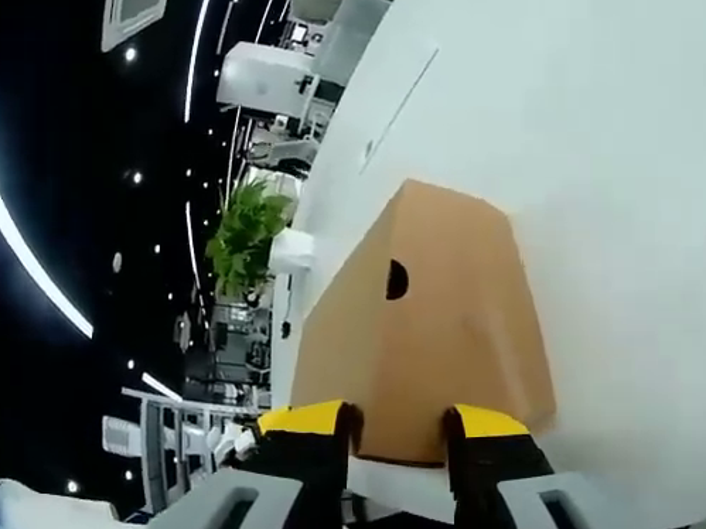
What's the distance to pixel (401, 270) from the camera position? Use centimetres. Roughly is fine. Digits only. 14
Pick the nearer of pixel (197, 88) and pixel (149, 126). pixel (149, 126)
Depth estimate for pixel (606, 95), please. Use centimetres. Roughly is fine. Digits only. 12
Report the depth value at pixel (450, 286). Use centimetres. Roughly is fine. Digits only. 14
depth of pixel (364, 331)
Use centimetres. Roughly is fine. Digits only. 14
